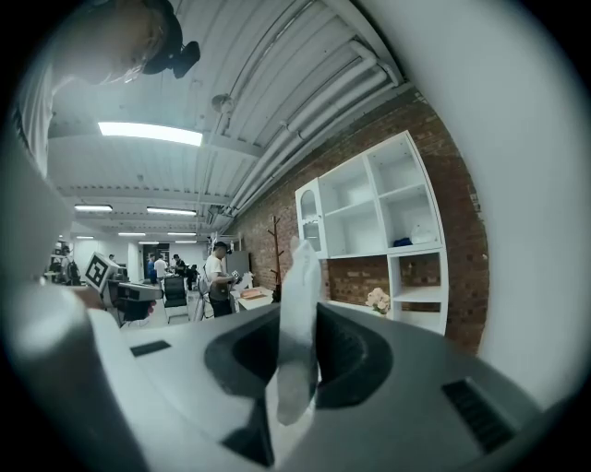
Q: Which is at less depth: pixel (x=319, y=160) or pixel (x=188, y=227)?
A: Pixel (x=319, y=160).
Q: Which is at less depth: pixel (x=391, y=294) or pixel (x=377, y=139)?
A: Pixel (x=391, y=294).
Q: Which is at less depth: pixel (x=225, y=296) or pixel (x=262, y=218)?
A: Pixel (x=225, y=296).
